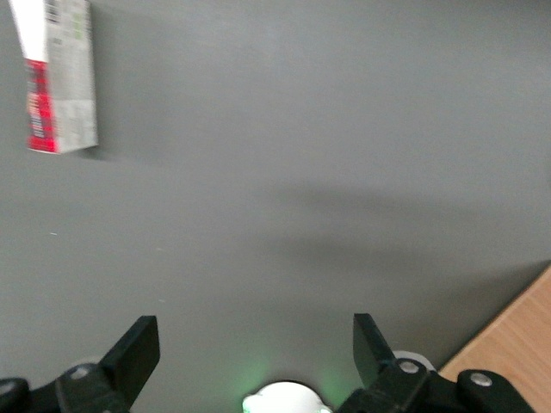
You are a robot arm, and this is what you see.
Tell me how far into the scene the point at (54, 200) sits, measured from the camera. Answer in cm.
~59.4 centimeters
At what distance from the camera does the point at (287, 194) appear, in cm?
~56.1 centimeters
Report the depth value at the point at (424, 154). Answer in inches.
~20.7 inches
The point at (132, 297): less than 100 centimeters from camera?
Yes
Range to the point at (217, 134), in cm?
~53.7 centimeters
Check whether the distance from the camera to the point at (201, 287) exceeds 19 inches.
Yes
